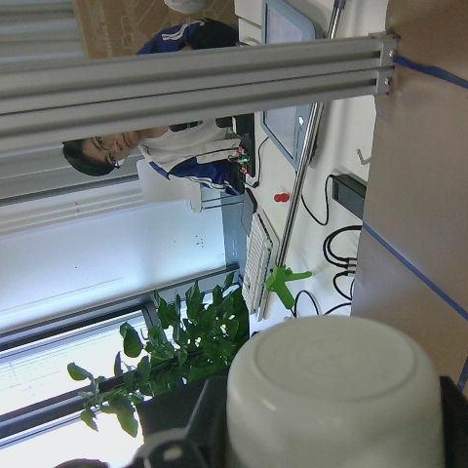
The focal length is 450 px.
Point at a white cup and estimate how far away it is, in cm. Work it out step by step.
Location: (328, 392)
Endpoints: (227, 391), (439, 391)
Span in pixels = 439 - 227 = 212 px
Real span: about 5.4 cm
Distance = focal length * real span / span in pixels = 450 * 5.4 / 212 = 11.5 cm
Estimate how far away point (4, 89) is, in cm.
36.4
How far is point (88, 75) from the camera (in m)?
0.389
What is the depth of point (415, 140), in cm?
53.9
